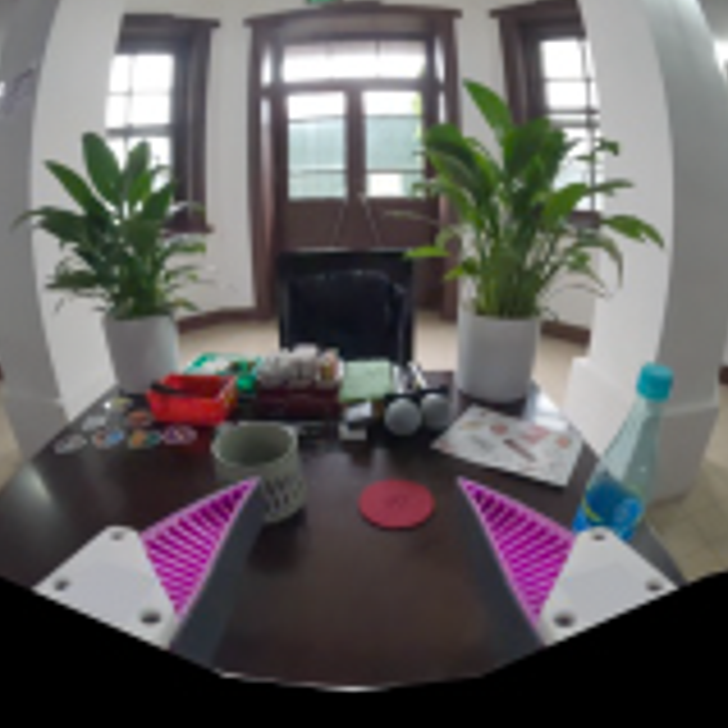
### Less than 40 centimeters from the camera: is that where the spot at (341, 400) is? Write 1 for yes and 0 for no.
0

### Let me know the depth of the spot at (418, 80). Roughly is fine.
Maybe 302 centimeters.

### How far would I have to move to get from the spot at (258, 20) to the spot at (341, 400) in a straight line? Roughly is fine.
It's about 371 centimeters.

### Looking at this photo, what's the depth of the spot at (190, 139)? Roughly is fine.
The spot at (190, 139) sits about 292 centimeters away.

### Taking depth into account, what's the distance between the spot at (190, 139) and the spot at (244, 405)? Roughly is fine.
Looks like 332 centimeters.

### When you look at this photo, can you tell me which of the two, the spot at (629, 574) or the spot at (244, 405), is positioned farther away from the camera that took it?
The spot at (244, 405).

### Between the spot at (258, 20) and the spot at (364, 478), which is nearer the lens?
The closer one is the spot at (364, 478).

